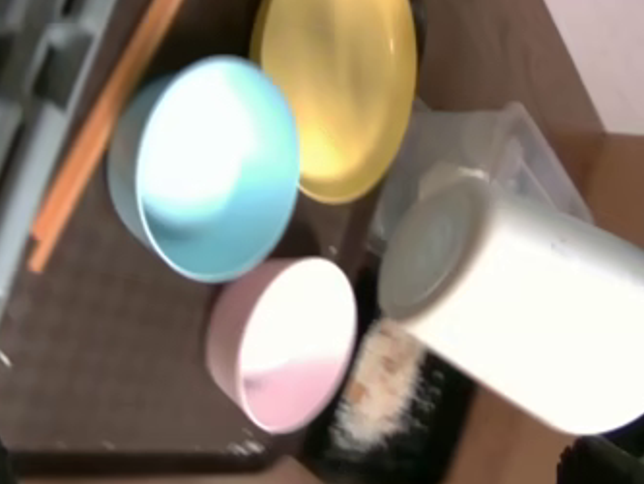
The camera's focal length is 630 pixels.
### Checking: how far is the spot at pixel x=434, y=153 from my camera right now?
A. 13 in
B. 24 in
B. 24 in

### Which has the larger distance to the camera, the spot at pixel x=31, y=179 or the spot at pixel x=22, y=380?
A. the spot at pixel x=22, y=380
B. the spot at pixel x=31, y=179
A. the spot at pixel x=22, y=380

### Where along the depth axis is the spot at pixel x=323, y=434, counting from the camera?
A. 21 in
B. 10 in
A. 21 in

